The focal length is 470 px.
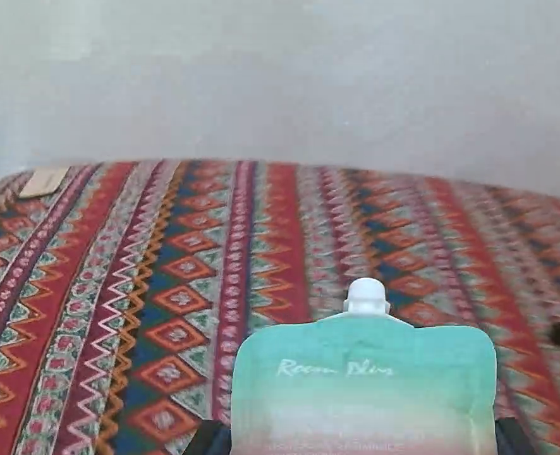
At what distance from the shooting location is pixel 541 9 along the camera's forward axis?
1.894 ft

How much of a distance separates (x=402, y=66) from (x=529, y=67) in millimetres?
203

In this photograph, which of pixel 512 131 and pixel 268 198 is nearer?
pixel 268 198

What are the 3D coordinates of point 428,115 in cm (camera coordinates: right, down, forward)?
(21.4, -17.2, 66.8)

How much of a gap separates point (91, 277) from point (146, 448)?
0.576 feet

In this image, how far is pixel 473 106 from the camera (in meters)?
0.660

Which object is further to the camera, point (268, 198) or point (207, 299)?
point (268, 198)

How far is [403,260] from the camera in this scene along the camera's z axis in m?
0.446

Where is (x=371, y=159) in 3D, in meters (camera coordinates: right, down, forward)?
(0.135, -0.104, 0.703)

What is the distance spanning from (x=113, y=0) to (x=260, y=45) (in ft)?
0.732

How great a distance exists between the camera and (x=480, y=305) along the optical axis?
0.398m

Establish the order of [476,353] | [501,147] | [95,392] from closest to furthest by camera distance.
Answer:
[476,353] < [95,392] < [501,147]

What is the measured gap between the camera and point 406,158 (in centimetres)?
70.4

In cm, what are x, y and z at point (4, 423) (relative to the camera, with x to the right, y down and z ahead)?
(-18.8, 11.7, 25.3)

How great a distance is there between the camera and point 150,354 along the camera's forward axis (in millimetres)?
318

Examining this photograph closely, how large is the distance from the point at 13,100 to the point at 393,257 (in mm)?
610

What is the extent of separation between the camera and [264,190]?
533mm

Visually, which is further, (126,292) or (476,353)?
(126,292)

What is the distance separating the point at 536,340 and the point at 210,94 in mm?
522

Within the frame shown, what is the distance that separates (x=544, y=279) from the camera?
44.8 cm

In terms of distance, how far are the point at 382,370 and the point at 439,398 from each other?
12 mm

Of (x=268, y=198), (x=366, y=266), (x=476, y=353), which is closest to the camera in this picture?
(x=476, y=353)

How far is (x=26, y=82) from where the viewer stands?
0.624 metres
